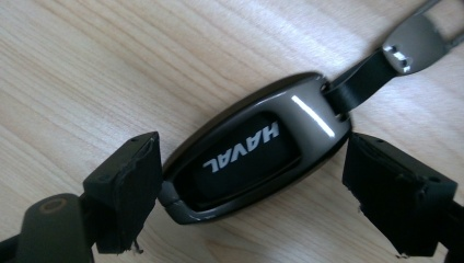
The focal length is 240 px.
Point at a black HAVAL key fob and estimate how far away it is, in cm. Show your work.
Location: (273, 137)
Edges: (162, 202), (328, 105)
Size in pixels = sqrt((328 - 162)^2 + (202 - 105)^2) = 192 px
Actual size: about 8.3 cm
Depth = focal length * actual size / size in pixels = 240 * 8.3 / 192 = 10.4 cm
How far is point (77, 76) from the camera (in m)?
0.12
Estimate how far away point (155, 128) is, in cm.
11.8
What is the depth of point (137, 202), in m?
0.07
